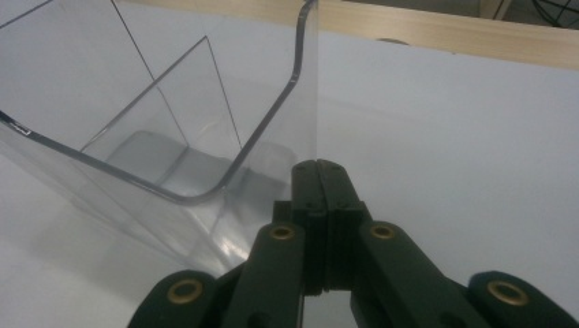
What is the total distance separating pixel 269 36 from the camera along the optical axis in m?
0.252

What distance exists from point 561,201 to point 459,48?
166 mm

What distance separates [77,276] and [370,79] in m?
0.207

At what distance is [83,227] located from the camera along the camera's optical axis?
0.155 m

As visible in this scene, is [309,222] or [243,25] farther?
[243,25]

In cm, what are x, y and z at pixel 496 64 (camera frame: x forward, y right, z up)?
(21.1, 14.9, 7.1)

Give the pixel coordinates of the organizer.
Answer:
[170,123]

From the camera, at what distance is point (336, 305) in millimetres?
119

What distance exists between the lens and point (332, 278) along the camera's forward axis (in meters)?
0.076

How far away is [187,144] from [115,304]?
0.094 m

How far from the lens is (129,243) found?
0.147 meters

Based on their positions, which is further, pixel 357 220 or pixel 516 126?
pixel 516 126

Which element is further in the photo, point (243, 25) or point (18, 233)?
point (243, 25)

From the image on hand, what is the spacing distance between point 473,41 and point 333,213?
0.897ft

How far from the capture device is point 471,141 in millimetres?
171

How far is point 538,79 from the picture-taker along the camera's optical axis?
7.81 inches

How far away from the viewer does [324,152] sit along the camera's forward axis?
0.571ft

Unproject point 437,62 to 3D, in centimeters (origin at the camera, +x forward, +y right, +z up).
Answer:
(21.8, 11.0, 7.5)
